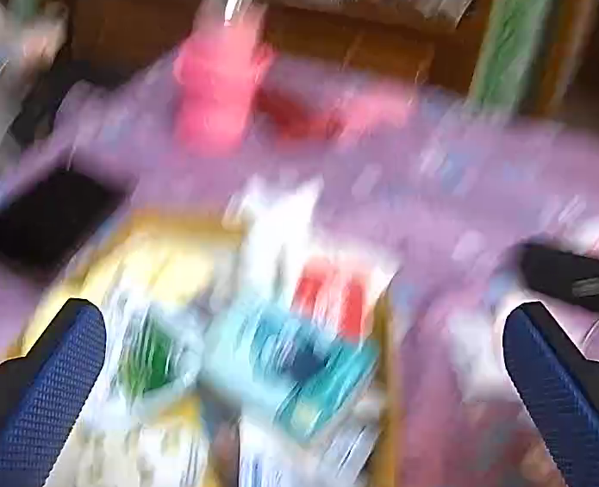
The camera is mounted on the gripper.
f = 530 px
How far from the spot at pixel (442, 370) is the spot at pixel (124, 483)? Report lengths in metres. Approximately 0.258 metres
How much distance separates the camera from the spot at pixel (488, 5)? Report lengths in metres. Approximately 1.285 metres
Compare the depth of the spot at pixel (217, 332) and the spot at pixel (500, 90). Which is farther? The spot at pixel (500, 90)
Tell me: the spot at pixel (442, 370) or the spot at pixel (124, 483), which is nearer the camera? The spot at pixel (124, 483)
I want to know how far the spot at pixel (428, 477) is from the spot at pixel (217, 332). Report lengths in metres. Approximately 0.165 metres
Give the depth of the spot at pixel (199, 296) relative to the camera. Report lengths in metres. Approximately 0.379 metres
